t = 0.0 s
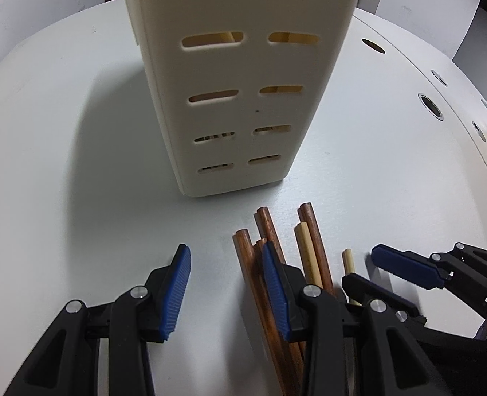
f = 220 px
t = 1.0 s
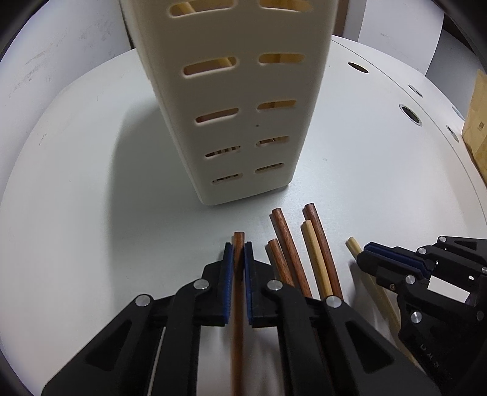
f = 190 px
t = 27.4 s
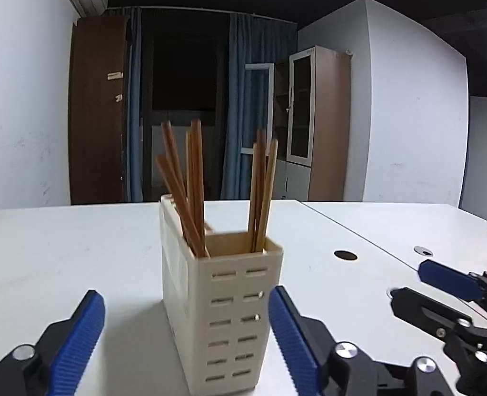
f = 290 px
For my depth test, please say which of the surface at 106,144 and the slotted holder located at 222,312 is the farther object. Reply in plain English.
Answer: From the camera's viewpoint, the farther of the surface at 106,144 and the slotted holder located at 222,312 is the surface at 106,144.
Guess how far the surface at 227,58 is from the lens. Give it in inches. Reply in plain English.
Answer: By my estimate, the surface at 227,58 is 131 inches from the camera.
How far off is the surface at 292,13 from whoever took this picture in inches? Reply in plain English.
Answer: From where the picture was taken, the surface at 292,13 is about 123 inches away.
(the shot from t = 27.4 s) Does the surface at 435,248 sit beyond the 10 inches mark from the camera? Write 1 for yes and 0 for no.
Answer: 1
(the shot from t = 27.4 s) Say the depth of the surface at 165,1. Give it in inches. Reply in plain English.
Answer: The distance between the camera and the surface at 165,1 comes out to 111 inches.
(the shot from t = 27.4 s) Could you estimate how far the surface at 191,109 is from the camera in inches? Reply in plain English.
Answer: Looking through the camera, the surface at 191,109 is about 141 inches away.
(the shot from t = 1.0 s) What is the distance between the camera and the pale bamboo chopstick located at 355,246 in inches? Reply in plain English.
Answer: From where the picture was taken, the pale bamboo chopstick located at 355,246 is about 5 inches away.
